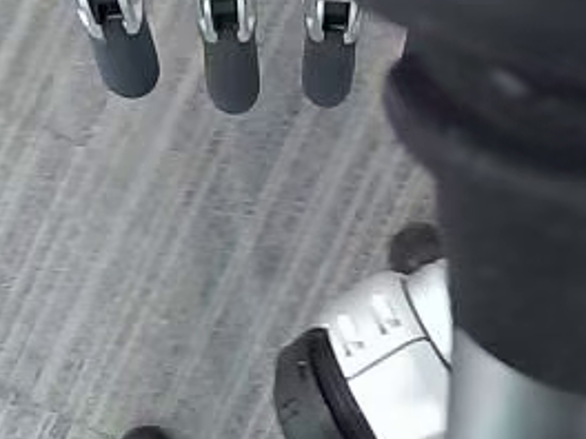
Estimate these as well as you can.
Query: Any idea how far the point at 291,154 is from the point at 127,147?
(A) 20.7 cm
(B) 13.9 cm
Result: B
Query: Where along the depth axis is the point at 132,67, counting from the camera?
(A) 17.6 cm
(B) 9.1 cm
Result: A
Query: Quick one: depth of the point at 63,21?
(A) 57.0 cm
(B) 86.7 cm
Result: A
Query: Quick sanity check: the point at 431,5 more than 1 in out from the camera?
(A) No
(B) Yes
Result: B
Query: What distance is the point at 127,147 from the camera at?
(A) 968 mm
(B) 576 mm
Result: B
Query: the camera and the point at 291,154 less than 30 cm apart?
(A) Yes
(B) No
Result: B
